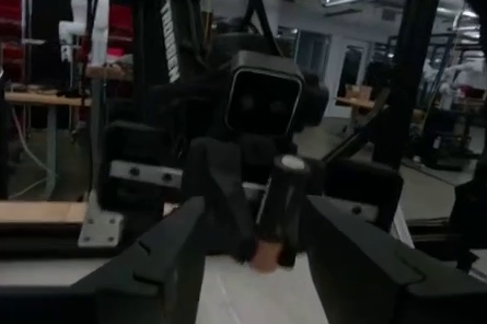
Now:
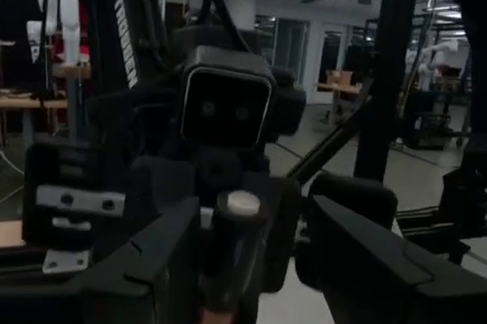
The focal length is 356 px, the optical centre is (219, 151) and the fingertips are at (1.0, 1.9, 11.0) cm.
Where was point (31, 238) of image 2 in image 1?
[105, 202]
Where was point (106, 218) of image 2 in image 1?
[165, 188]
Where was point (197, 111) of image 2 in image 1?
[238, 103]
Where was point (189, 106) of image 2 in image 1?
[234, 99]
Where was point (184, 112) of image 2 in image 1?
[229, 103]
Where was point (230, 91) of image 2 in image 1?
[267, 87]
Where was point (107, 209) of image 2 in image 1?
[166, 181]
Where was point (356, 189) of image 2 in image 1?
[367, 169]
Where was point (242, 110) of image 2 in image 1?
[277, 103]
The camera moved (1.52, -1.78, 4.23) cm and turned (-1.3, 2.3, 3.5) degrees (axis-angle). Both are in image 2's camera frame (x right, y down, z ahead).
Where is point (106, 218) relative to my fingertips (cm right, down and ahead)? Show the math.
Same point in image 1: (165, 188)
Lens distortion: small
With the camera's turn undone = (165, 188) rotated by (1.3, -2.3, -3.5) degrees = (153, 184)
Parallax in x = 153 - 106 = 47 px
Pixels from centre = 153 - 219 = -66 px
Depth = (focal length × move right - pixels from centre × move ahead) / parallax = (356 × 1.52 - (-66) × 4.23) / 47 = (541.12 - (-279.18)) / 47 = 820.3 / 47 = 17.5 cm
Right of the camera = (x - centre x) × depth / focal length = (106 - 219) × 17.5 / 356 = -5.6 cm
Down from the camera = (y - centre y) × depth / focal length = (218 - 151) × 17.5 / 356 = 3.3 cm
Offset = (right, down, depth) - fingertips = (-5.6, 3.3, 17.5) - (1.0, 1.9, 11.0) = (-6.6, 1.4, 6.5) cm
Between the fingers? no
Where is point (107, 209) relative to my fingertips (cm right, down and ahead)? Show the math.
Same point in image 1: (166, 181)
Lens distortion: small
With the camera's turn undone = (166, 181) rotated by (1.3, -2.3, -3.5) degrees = (153, 177)
Parallax in x = 153 - 107 = 46 px
Pixels from centre = 153 - 219 = -66 px
Depth = (focal length × move right - pixels from centre × move ahead) / parallax = (356 × 1.52 - (-66) × 4.23) / 46 = (541.12 - (-279.18)) / 46 = 820.3 / 46 = 17.8 cm
Right of the camera = (x - centre x) × depth / focal length = (107 - 219) × 17.8 / 356 = -5.6 cm
Down from the camera = (y - centre y) × depth / focal length = (209 - 151) × 17.8 / 356 = 2.9 cm
Offset = (right, down, depth) - fingertips = (-5.6, 2.9, 17.8) - (1.0, 1.9, 11.0) = (-6.6, 1.0, 6.8) cm
Between the fingers? no
